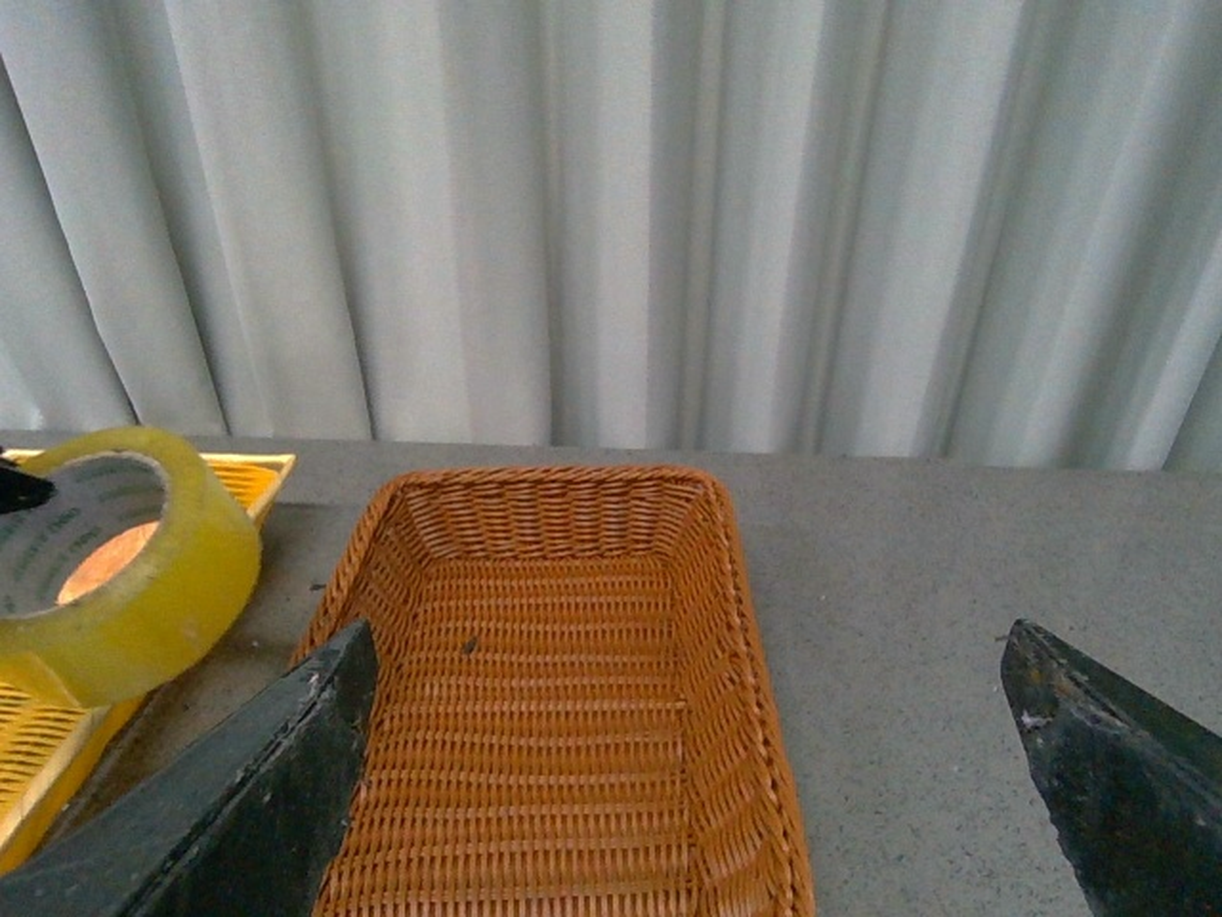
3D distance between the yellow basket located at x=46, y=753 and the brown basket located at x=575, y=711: 29.0 cm
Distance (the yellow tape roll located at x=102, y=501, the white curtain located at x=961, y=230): 61.3 cm
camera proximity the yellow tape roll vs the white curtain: the yellow tape roll
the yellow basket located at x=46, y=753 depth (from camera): 41.2 cm
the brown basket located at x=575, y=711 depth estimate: 42.6 cm
